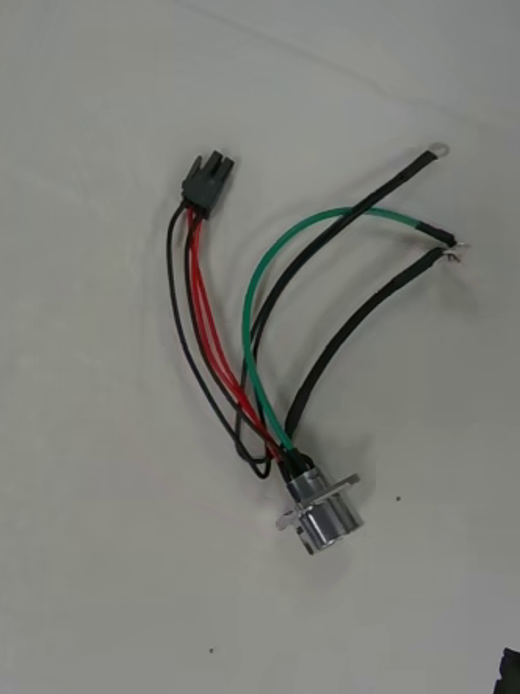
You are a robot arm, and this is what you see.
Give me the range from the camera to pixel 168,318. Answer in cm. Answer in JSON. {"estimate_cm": 26.2}
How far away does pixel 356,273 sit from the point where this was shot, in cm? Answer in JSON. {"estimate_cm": 27.1}
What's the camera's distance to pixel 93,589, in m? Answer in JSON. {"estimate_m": 0.253}
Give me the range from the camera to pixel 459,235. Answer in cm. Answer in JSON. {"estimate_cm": 27.6}
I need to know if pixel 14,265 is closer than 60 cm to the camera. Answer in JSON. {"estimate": true}
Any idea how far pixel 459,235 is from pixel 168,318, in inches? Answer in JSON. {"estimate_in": 5.2}
